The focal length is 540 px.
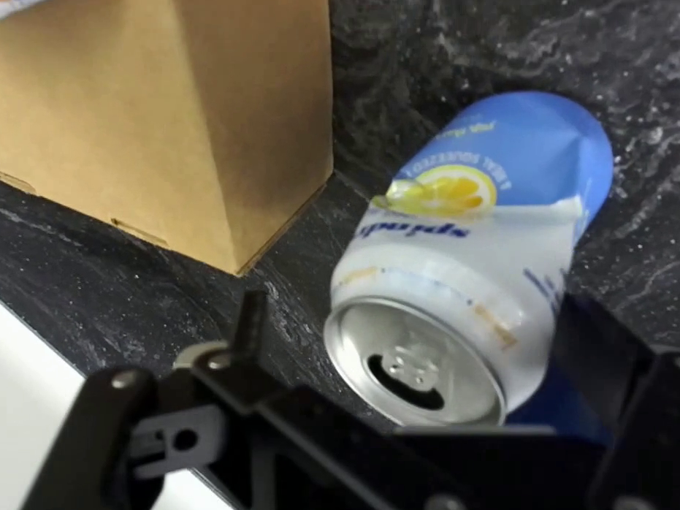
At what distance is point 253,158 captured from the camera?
219mm

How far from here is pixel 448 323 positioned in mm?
132

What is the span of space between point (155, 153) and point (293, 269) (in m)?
0.162

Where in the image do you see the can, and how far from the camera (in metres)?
(464,250), 0.141 metres

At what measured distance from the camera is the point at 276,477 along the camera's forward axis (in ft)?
0.319

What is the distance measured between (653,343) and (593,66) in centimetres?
13.0

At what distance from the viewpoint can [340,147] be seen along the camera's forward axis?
26.9 cm

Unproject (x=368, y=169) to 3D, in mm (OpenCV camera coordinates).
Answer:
(14, -43, 269)

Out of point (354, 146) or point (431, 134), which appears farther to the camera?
point (354, 146)

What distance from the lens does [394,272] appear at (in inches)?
5.58

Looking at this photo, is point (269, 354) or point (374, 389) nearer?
point (374, 389)

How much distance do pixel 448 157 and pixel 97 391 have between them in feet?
0.457

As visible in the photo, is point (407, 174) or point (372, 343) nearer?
point (372, 343)

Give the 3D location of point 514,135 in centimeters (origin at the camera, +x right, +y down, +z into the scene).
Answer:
(5.9, -4.0, 18.4)

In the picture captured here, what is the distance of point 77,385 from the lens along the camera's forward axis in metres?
0.404

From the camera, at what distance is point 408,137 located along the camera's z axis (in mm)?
245

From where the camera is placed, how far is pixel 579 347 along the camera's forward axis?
0.151m

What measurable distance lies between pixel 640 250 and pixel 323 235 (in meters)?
0.163
